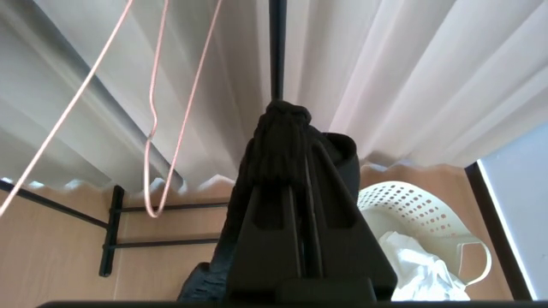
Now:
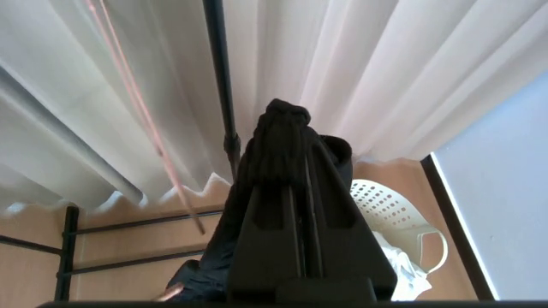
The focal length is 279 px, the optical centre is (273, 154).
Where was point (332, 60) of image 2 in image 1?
[380, 57]
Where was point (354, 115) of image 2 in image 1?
[397, 115]
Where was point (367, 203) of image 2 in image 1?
[404, 207]
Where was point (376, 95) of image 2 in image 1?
[423, 95]
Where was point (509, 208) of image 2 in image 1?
out of view
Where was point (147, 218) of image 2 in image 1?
[185, 203]
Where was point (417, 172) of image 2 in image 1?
[460, 179]
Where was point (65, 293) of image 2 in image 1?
[109, 264]
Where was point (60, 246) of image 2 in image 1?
[107, 221]
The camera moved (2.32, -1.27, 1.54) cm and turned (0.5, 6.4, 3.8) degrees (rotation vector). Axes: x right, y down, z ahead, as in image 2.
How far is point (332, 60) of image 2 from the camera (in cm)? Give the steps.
Match in image 1: (380, 57)
Lens distortion: small
Corrected for the turn = (380, 57) rotated by (-0.5, -6.4, -3.8) degrees = (339, 57)
Disparity in x = 339 − 332 = 7 px, too small to triangulate
Depth ≈ 73.0 cm
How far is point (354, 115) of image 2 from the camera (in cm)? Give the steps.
Match in image 1: (397, 115)
Lens distortion: small
Corrected for the turn = (397, 115) rotated by (-0.5, -6.4, -3.8) degrees = (359, 112)
Disparity in x = 359 − 354 = 5 px, too small to triangulate
Depth ≈ 95.2 cm
